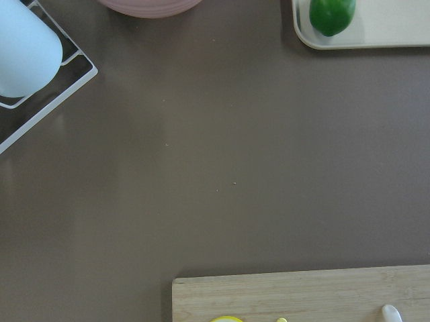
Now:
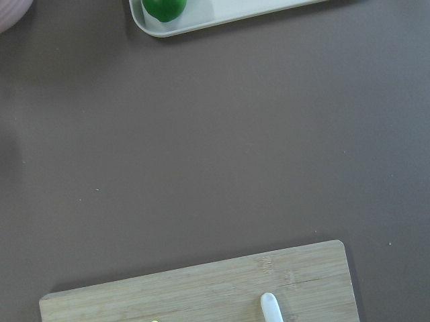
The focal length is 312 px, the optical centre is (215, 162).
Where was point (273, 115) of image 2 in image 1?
[405, 140]
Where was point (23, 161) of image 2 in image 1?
[166, 143]
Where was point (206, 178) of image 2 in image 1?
[338, 188]
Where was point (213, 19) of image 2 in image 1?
[363, 42]
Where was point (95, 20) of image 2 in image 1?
[253, 20]
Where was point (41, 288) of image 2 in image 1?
[167, 271]
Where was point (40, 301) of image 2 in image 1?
[173, 284]
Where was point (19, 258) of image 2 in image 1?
[149, 239]
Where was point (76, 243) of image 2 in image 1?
[208, 231]
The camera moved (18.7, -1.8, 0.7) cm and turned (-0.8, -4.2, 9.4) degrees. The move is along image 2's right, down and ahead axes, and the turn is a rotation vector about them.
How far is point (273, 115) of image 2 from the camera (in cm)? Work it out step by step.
Match in image 1: (405, 140)
Lens distortion: small
Without the rotation = (405, 140) rotated by (0.8, 4.2, -9.4) degrees = (431, 100)
Shift in x = 431 − 273 = 158 px
Pixels from centre = 431 − 215 = 216 px
Depth = (focal length × move right − pixels from centre × move ahead) / shift = (312 × 18.7 − 216 × 0.7) / 158 = (5834.4 − 151.2) / 158 = 5683.2 / 158 = 36.0 cm
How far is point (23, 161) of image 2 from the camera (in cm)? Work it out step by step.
Match in image 1: (166, 143)
Lens distortion: small
Without the rotation = (166, 143) rotated by (0.8, 4.2, -9.4) degrees = (186, 145)
Shift in x = 186 − 23 = 163 px
Pixels from centre = 186 − 215 = -29 px
Depth = (focal length × move right − pixels from centre × move ahead) / shift = (312 × 18.7 − (-29) × 0.7) / 163 = (5834.4 − (-20.3)) / 163 = 5854.7 / 163 = 35.9 cm
